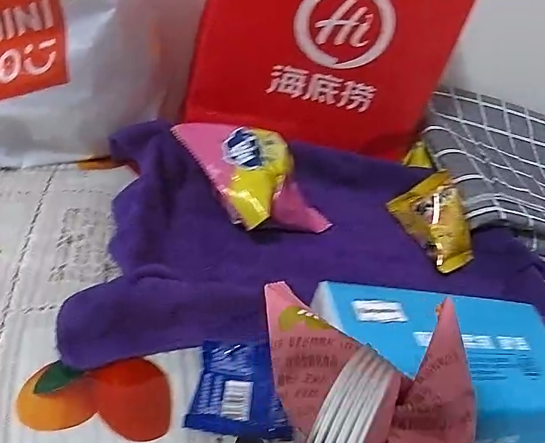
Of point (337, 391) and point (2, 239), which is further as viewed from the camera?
point (2, 239)

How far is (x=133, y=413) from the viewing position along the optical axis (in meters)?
0.202

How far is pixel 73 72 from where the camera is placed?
0.315 metres

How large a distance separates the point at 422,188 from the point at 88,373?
303 millimetres

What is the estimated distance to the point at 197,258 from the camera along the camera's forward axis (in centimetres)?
30.3

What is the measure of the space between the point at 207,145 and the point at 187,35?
21.4 cm

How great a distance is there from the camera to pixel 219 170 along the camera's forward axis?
0.314 metres

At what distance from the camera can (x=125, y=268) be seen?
9.38 inches

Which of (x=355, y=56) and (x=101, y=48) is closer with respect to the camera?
(x=101, y=48)

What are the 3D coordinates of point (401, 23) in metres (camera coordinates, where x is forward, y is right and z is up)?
(0.368, 0.104, 0.181)

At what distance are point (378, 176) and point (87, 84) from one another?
0.911ft

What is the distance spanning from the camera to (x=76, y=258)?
28.0 centimetres

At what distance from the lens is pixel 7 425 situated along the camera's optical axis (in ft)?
0.584

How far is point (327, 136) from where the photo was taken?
43.1cm

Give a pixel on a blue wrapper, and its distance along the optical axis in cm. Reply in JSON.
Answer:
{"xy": [236, 389], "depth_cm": 21.3}

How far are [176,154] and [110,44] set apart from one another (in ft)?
0.357

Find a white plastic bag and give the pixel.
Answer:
[12, 7]

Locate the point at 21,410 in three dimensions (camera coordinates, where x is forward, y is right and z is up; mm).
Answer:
(187, -128, -83)

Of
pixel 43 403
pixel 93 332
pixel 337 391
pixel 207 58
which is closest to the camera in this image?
pixel 337 391
